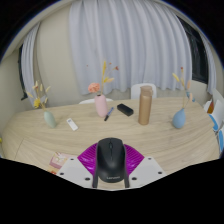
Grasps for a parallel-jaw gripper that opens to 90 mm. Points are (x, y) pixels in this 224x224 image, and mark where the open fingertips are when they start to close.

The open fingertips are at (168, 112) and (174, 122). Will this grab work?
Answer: No

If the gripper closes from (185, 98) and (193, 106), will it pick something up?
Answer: No

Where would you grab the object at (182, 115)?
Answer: [[179, 98], [187, 106]]

